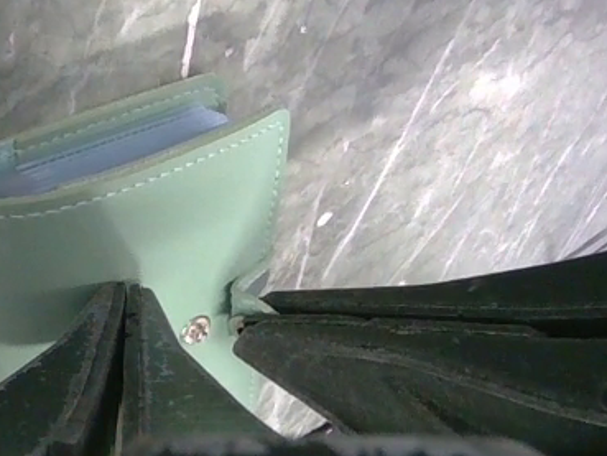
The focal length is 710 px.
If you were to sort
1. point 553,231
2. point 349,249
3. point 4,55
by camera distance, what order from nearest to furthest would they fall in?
point 4,55, point 349,249, point 553,231

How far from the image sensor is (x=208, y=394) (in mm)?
89

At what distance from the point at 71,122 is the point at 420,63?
0.15 metres

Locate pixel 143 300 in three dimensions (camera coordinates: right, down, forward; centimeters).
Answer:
(-3.0, 1.3, 12.9)

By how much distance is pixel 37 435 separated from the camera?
70 millimetres

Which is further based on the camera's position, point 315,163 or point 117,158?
point 315,163

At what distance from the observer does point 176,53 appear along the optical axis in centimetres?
16.4

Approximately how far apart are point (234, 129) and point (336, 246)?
140 mm

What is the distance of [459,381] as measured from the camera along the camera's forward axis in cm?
14.0

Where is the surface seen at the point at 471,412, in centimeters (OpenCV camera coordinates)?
(3.2, 3.6, 14.9)

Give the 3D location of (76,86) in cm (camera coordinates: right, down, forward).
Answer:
(-4.8, -3.0, 14.5)

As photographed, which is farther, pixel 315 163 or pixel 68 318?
pixel 315 163

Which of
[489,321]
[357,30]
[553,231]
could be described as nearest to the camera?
[489,321]

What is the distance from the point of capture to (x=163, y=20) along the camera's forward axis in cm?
15.6

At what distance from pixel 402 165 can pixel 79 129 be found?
0.17m

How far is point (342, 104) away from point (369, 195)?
2.23 inches

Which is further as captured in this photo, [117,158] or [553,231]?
[553,231]

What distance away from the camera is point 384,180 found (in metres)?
0.29

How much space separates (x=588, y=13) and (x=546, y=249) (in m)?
0.22

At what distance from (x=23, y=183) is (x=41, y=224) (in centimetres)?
1.7

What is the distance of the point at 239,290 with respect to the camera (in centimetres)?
16.7

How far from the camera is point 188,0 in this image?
0.16 metres

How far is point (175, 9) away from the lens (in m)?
0.16
